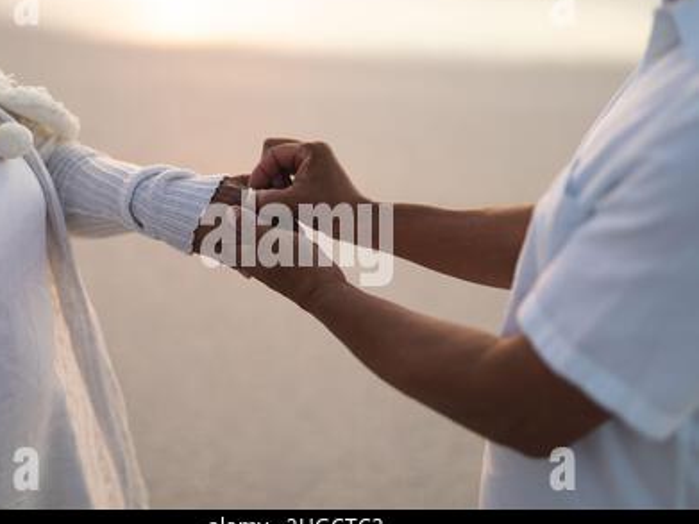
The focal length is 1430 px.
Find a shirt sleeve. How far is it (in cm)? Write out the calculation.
Pixel: (129, 195)
Opposite edges: (52, 177), (202, 213)
Apparent size = √((202 - 52)² + (213 - 177)²) = 154 px
Real size ≈ 22.0 cm
Depth = focal length · real size / apparent size = 1430 · 22.0 / 154 = 204.3 cm
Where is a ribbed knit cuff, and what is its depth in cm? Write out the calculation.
Pixel: (170, 204)
Opposite edges: (126, 211), (215, 192)
Apparent size = √((215 - 126)² + (211 - 192)²) = 91 px
Real size ≈ 13.0 cm
Depth = focal length · real size / apparent size = 1430 · 13.0 / 91 = 204.3 cm
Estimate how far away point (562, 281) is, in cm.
160.3
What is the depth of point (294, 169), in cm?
217.4
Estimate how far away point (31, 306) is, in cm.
191.1
